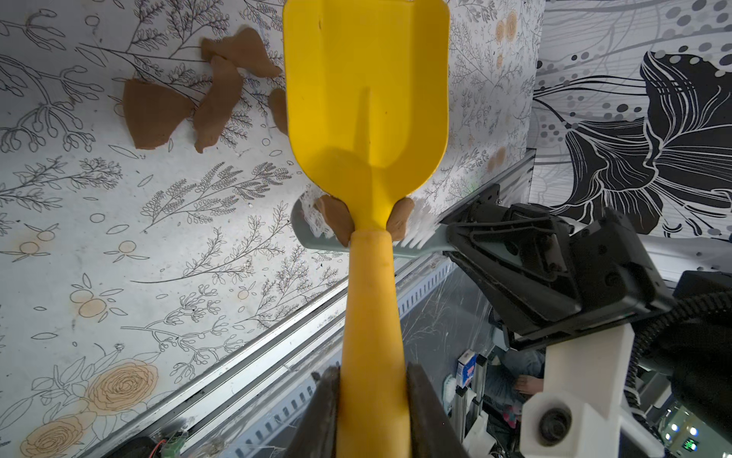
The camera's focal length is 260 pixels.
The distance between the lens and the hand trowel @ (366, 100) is 114 millimeters.
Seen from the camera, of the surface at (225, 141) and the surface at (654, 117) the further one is the surface at (654, 117).
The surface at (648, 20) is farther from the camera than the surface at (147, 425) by 253 millimeters.
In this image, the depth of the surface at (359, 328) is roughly 84 millimeters.
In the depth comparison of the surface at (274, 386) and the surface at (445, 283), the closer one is the surface at (274, 386).
